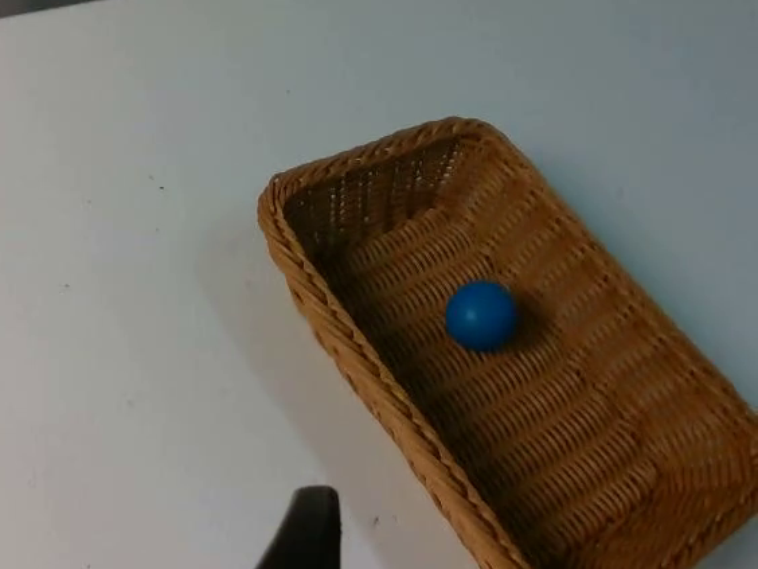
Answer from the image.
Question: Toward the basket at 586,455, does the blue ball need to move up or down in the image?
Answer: down

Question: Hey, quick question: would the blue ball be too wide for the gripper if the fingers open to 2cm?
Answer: yes

